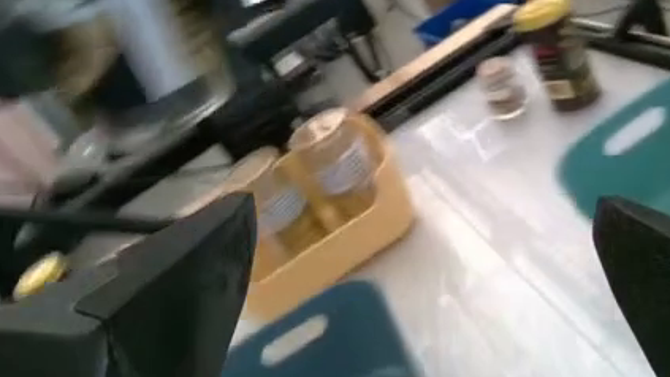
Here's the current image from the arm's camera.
The arm brings its fingertips to the dark-blue bin at (x=350, y=371) by translating the gripper 3 cm left, 23 cm down and 18 cm forward.
The jar at (x=555, y=43) is located 40 cm from the end effector's fingertips.
